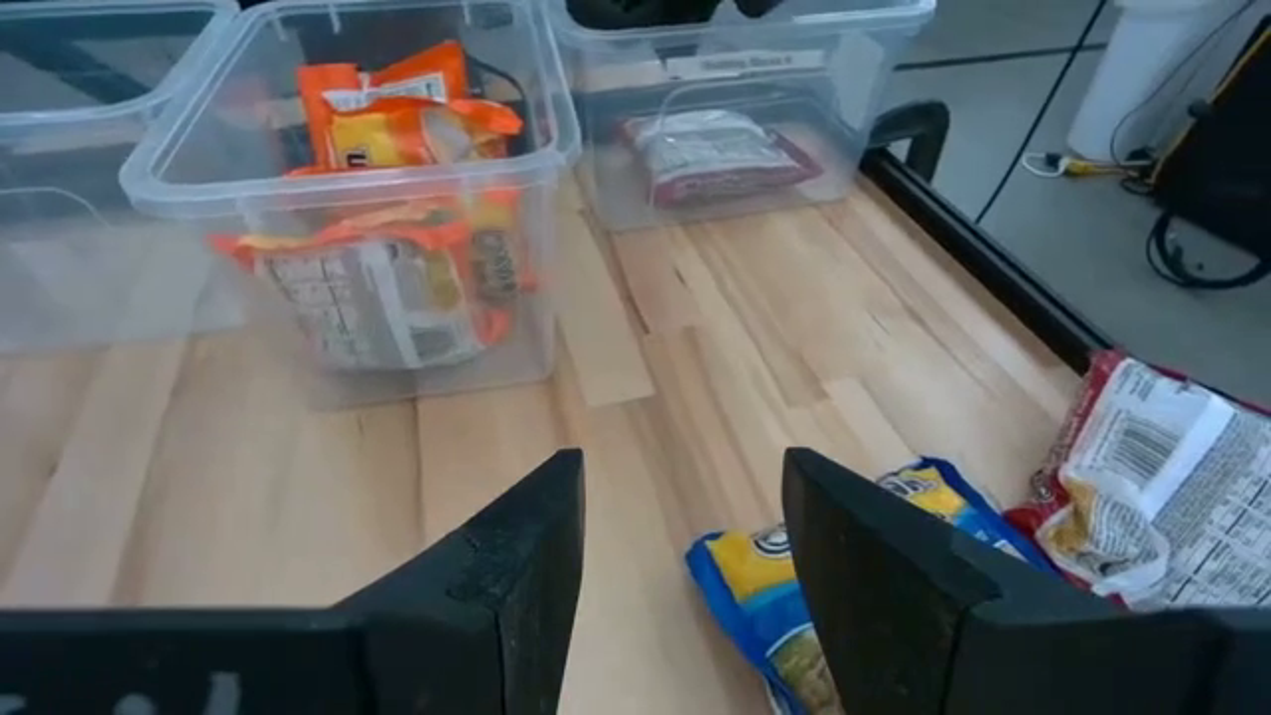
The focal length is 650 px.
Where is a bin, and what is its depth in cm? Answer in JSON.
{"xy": [404, 334], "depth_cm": 32.7}
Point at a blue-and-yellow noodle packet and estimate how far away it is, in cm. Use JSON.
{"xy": [739, 563], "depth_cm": 26.6}
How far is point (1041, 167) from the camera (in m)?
2.269
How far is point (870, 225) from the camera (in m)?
0.503
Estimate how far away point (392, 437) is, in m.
0.348
